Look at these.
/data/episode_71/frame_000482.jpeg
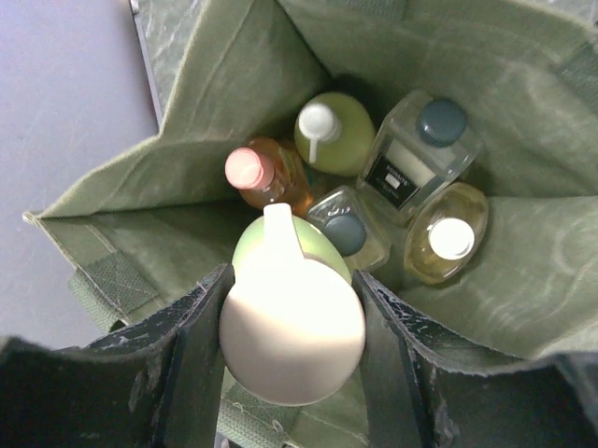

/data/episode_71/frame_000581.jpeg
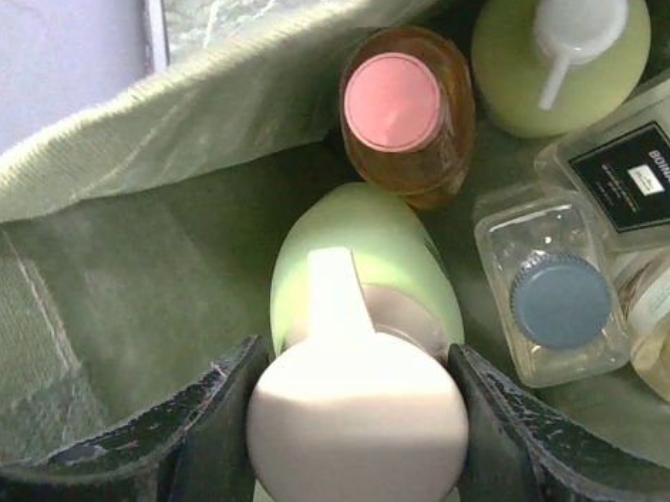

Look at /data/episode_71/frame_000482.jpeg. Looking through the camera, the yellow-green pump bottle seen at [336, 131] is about 31.5 cm away.
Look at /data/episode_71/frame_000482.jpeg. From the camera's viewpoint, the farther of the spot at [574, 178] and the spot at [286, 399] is the spot at [574, 178].
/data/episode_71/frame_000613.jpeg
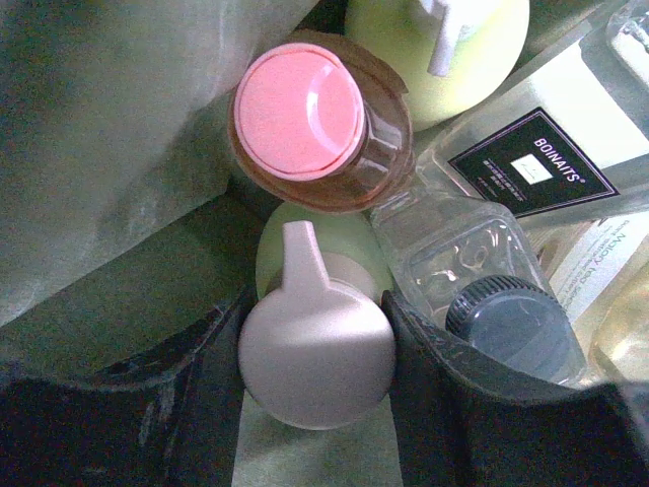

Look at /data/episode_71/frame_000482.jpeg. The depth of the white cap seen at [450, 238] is 26.5 cm.
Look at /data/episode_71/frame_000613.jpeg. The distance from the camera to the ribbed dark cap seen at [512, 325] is 11.7 cm.
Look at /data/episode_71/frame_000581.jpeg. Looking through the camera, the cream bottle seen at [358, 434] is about 11.0 cm away.
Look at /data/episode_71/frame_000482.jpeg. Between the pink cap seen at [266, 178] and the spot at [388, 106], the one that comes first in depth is the pink cap seen at [266, 178].
